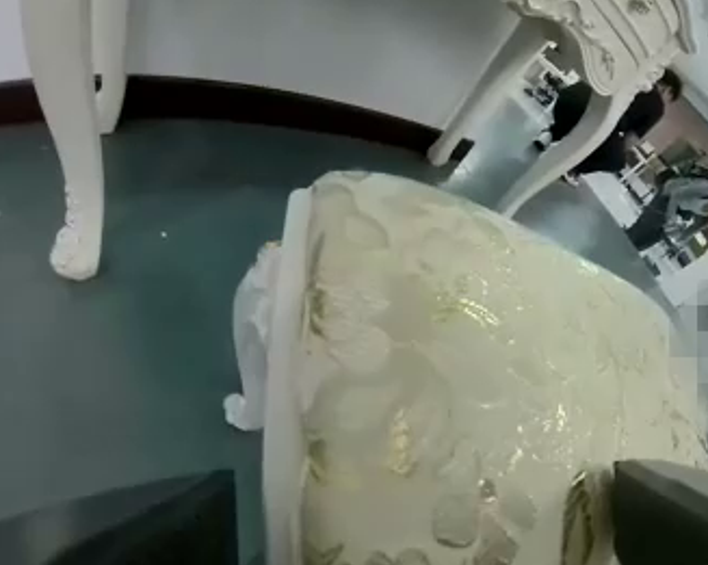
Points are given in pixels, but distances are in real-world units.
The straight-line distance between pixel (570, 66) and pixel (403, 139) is 64.8 cm.
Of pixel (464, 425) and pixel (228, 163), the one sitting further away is pixel (228, 163).
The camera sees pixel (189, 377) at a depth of 44.8 cm.
